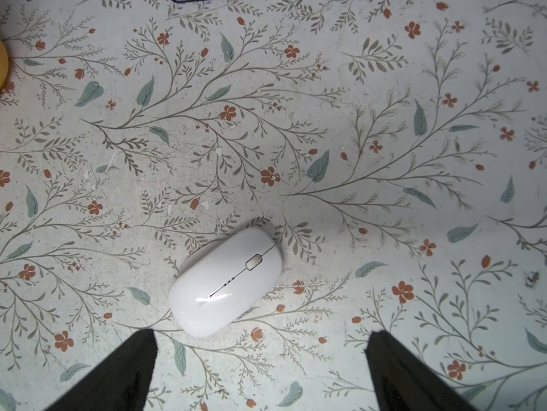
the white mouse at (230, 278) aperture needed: 5.7 cm
